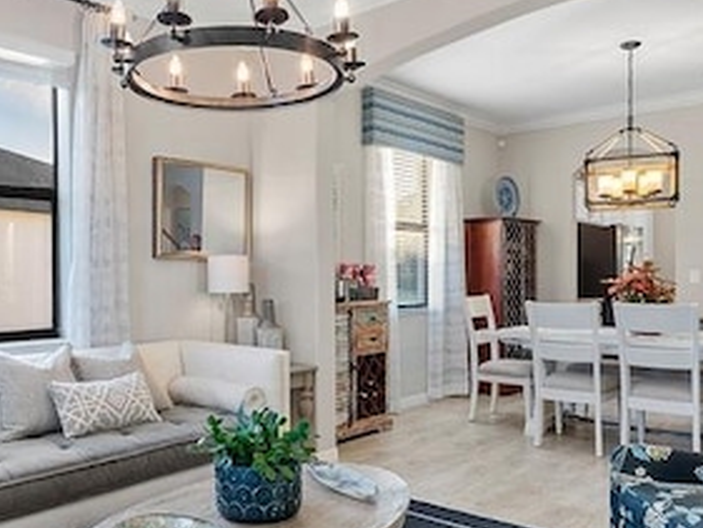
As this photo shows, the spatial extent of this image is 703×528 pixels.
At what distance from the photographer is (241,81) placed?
2.58 metres

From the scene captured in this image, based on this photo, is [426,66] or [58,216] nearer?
[58,216]

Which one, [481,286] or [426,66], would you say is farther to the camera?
[481,286]

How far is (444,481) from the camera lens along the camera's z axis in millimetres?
4096

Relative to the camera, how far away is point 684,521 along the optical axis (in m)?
2.22

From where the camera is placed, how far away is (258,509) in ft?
6.60

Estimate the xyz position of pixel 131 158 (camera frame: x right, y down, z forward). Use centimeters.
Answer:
(-130, -61, 405)

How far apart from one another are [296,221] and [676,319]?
2.34m

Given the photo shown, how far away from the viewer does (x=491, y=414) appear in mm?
5870

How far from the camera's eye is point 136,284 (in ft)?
13.3

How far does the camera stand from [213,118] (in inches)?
177

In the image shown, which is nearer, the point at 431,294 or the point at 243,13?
the point at 243,13

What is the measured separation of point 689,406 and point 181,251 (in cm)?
315

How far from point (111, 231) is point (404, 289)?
127 inches

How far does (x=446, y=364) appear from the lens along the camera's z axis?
6817 millimetres

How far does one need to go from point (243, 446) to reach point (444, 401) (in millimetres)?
4663

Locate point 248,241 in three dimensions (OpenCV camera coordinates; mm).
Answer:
(-707, -146, 4694)

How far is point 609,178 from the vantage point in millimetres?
5456

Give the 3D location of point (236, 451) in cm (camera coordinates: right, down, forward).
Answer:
(-35, 55, 204)

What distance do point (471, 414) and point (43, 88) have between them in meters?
3.92

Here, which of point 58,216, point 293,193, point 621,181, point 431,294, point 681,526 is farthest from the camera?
point 431,294

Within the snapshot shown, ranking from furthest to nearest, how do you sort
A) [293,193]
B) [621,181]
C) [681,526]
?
[621,181] > [293,193] > [681,526]

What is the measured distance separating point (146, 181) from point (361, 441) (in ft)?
7.71
